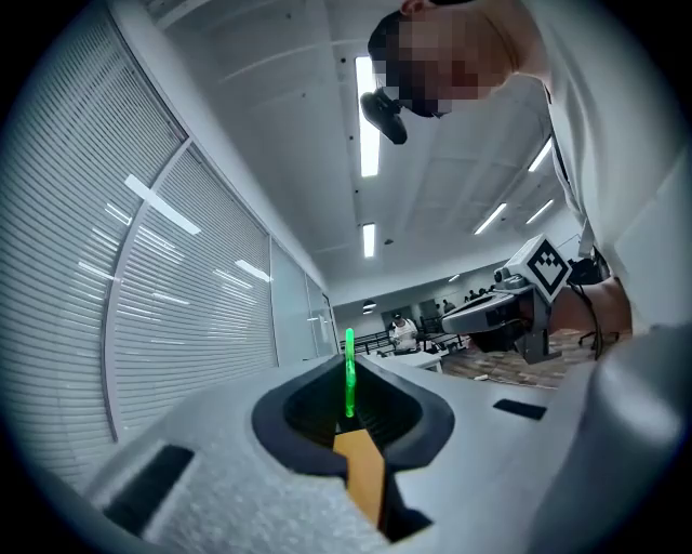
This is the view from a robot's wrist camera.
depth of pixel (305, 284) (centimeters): 258.0
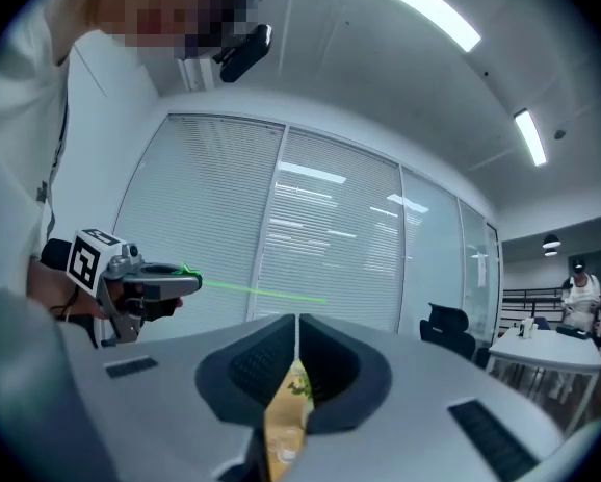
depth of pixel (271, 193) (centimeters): 97.8
